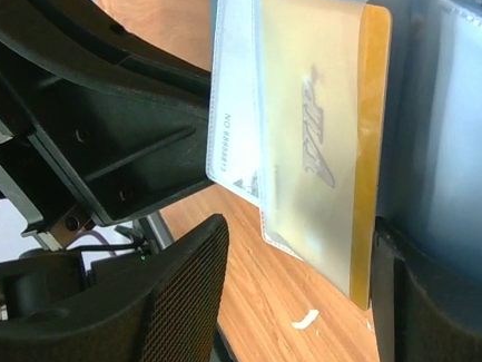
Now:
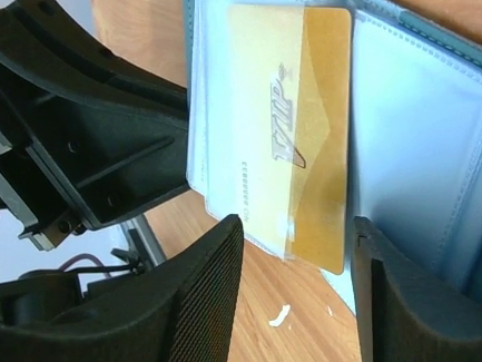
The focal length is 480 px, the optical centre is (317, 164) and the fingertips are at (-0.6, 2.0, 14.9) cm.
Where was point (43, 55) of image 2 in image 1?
[47, 31]
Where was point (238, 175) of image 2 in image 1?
[270, 177]
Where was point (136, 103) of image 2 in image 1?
[153, 88]
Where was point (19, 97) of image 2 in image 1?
[20, 79]
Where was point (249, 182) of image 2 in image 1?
[281, 187]
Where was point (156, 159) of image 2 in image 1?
[174, 151]
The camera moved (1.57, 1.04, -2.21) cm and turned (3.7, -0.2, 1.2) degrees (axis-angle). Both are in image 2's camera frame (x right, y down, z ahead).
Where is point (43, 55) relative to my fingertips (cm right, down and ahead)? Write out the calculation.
Match in image 1: (47, 31)
Lens distortion: small
Corrected for the turn = (47, 31) rotated by (-3.7, 0.2, -1.2) degrees = (51, 70)
Parallax in y = 70 − 55 = 15 px
Pixels from centre = 70 − 164 = -94 px
Depth = (focal length × move down − pixels from centre × move ahead) ÷ parallax = (480 × 1.04 − (-94) × (-2.21)) ÷ 15 = (499.2 − 207.74) ÷ 15 = 291.46 ÷ 15 = 19.4 cm
Right of the camera ≈ -11.2 cm
Down from the camera ≈ -4.5 cm
Offset = (right, down, depth) − fingertips = (-11.2, -4.5, 19.4) − (-0.6, 2.0, 14.9) = (-10.6, -6.5, 4.5) cm
Would closing now pinch that exact spot? no
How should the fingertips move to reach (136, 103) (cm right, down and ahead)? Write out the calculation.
Match in image 1: (153, 88)
Lens distortion: small
Corrected for the turn = (153, 88) rotated by (-3.7, 0.2, -1.2) degrees = (155, 123)
Parallax in y = 123 − 103 = 20 px
Pixels from centre = 123 − 164 = -41 px
Depth = (focal length × move down − pixels from centre × move ahead) ÷ parallax = (480 × 1.04 − (-41) × (-2.21)) ÷ 20 = (499.2 − 90.61) ÷ 20 = 408.59 ÷ 20 = 20.4 cm
Right of the camera = (x − centre x) × depth ÷ focal length = (136 − 317) × 20.4 ÷ 480 = -7.7 cm
Down from the camera = (y − centre y) × depth ÷ focal length = (103 − 164) × 20.4 ÷ 480 = -2.6 cm
Offset = (right, down, depth) − fingertips = (-7.7, -2.6, 20.4) − (-0.6, 2.0, 14.9) = (-7.1, -4.6, 5.5) cm
Would closing now pinch that exact spot? no
